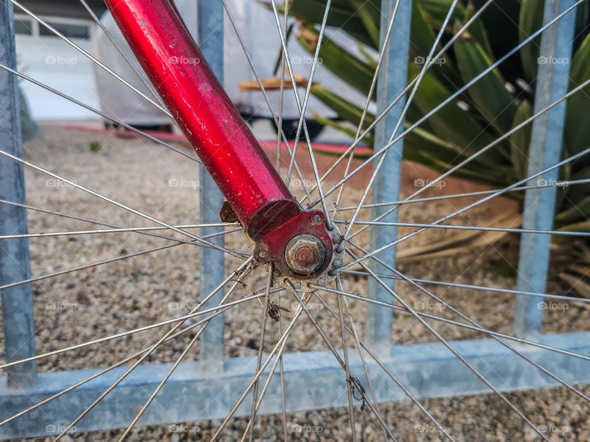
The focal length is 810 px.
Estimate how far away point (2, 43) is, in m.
0.414
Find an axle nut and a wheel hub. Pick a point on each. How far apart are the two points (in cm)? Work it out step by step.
Axle nut: at (305, 253), depth ≈ 35.1 cm
Wheel hub: at (301, 251), depth ≈ 35.2 cm
Gap across the image ≈ 0.2 cm
Depth gap = 35.2 − 35.1 = 0.1 cm
Straight-line distance = √(gap across the image² + depth gap²) = √(0.2² + 0.1²) = 0.2 cm
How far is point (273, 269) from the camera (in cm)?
36.3
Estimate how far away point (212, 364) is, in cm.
46.0
